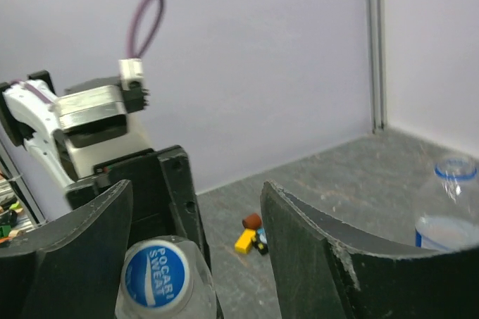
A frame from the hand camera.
To line the bottle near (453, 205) up with the gripper, the robot's other arm would have to move it in this image to the left.
Increasing the gripper's distance from the cap near (156, 283) requires a lateral move to the right.
Distance to the camera of the cap near (156, 283), compared with the bottle: closer.
